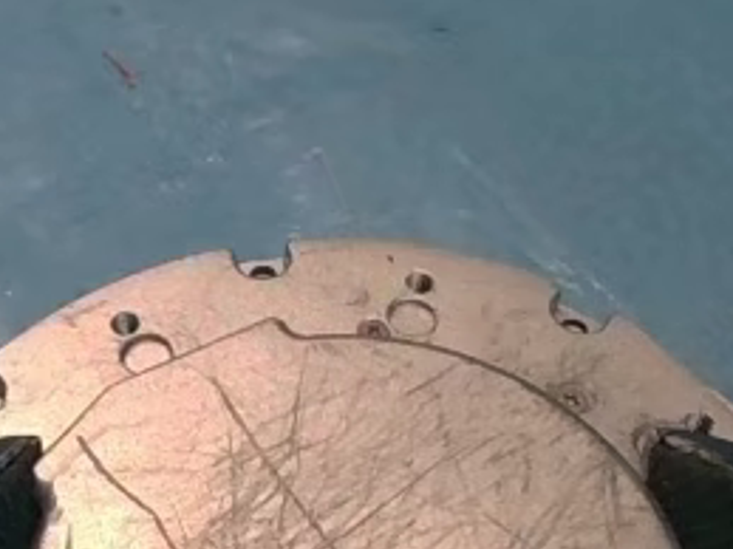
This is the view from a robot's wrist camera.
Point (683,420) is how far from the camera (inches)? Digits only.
4.2

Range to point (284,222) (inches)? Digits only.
7.3

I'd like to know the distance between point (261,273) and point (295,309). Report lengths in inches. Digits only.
0.3

